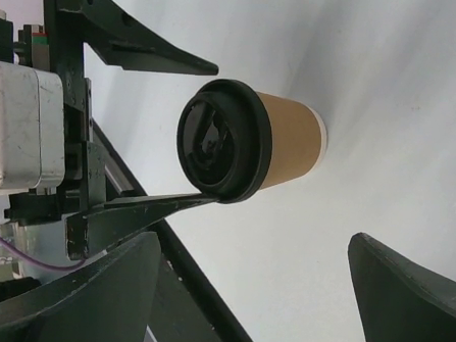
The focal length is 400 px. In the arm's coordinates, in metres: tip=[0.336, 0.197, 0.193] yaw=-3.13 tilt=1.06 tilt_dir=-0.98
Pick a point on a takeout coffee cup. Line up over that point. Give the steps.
Takeout coffee cup: at (288, 141)
Going straight down, the gripper lands at: (432, 206)
Gap right in the picture ≈ -0.076 m
Gap up in the picture ≈ 0.045 m
Picture right, in the arm's axes = (cos(yaw), sin(yaw)) = (cos(-3.13), sin(-3.13)) = (-1.000, -0.012)
Picture up, in the arm's axes = (-sin(yaw), cos(yaw)) = (0.012, -1.000)
Move = gap right × picture right + gap up × picture up = -0.076 × (-1.000, -0.012) + 0.045 × (0.012, -1.000) = (0.077, -0.044) m
Target = tip + move = (0.336, 0.197) + (0.077, -0.044) = (0.413, 0.153) m
Distance to move = √(0.077² + (-0.044)²) = 0.089 m
Lined up before moving (within 0.02 m)? 0.089 ≥ 0.02, so no
